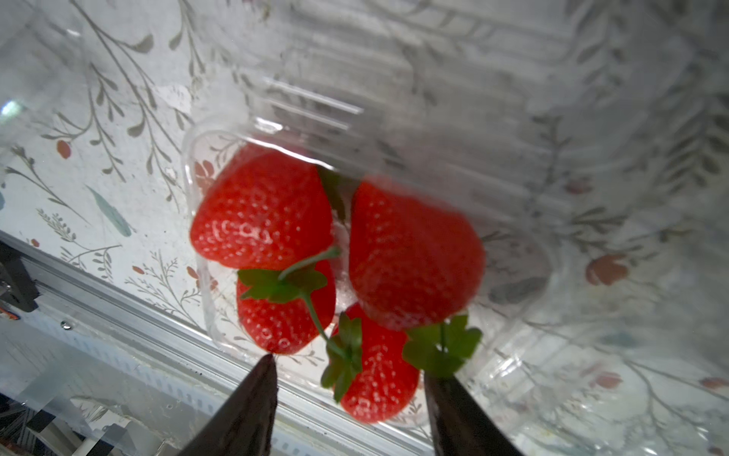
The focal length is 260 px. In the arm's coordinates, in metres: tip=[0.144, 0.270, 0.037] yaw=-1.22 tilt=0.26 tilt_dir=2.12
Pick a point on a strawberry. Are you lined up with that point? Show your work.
Strawberry: pixel (262, 224)
Where the gripper would land: (354, 369)
Error right in the picture ≈ -0.028 m
Error up in the picture ≈ 0.054 m
Picture right, in the arm's axes = (cos(yaw), sin(yaw)) = (cos(-1.22), sin(-1.22)) = (0.344, -0.939)
Picture up, in the arm's axes = (-sin(yaw), cos(yaw)) = (0.939, 0.344)
Move = error right × picture right + error up × picture up = -0.028 × (0.344, -0.939) + 0.054 × (0.939, 0.344) = (0.041, 0.045) m
Target = tip + move = (0.144, 0.270) + (0.041, 0.045) = (0.185, 0.315) m
Distance to move = √(0.041² + 0.045²) = 0.061 m
Lined up (within 0.02 m)? 0.061 ≥ 0.02, so no
